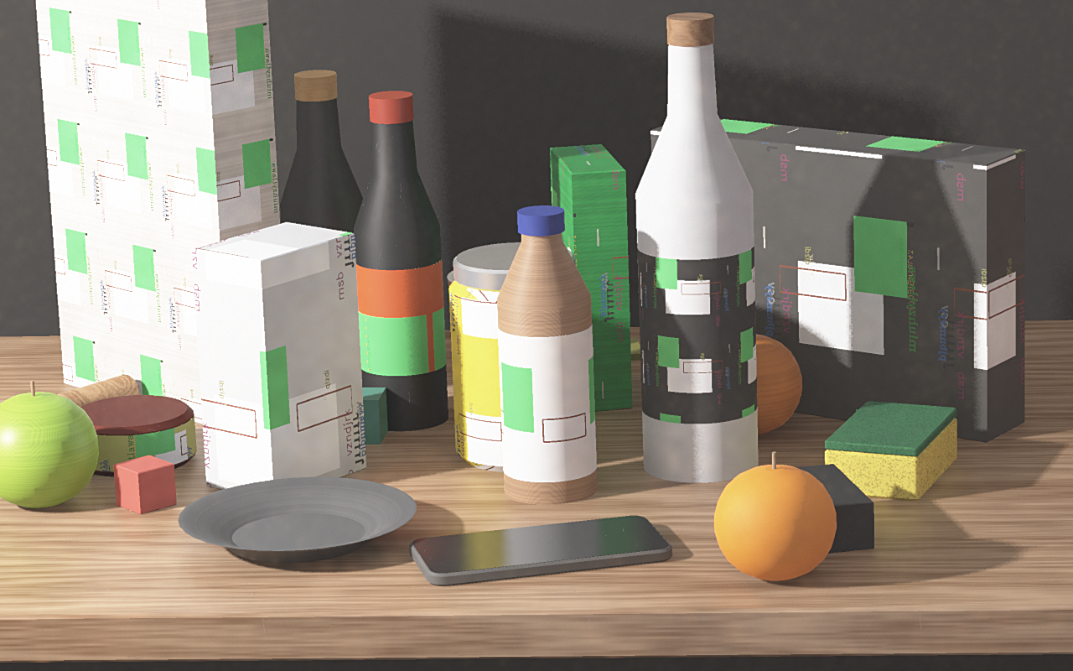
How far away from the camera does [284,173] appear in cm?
276.1

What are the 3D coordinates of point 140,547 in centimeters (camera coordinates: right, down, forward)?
(-24.8, 13.3, 215.0)

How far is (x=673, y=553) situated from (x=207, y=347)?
35.1 cm

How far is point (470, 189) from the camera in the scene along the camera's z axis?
2754mm

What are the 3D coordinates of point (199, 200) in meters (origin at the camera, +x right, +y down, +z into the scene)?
(-0.232, -0.093, 2.359)

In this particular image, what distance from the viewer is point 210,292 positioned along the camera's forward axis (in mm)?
2224

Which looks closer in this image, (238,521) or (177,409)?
(238,521)

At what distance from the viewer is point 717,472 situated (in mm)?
2238

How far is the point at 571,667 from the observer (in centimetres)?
285.4

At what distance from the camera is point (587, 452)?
7.246 feet

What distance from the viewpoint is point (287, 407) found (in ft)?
7.305

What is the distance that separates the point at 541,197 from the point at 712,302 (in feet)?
1.842

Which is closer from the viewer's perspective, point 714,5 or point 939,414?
point 939,414

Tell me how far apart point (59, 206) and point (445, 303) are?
0.407m

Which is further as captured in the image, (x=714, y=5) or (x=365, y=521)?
(x=714, y=5)

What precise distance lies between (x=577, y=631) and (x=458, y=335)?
320 millimetres

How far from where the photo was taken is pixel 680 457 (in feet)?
7.339

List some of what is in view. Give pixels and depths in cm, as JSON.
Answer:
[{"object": "phone", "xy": [539, 550], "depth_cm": 209.0}, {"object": "bottle", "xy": [401, 275], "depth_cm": 234.8}]
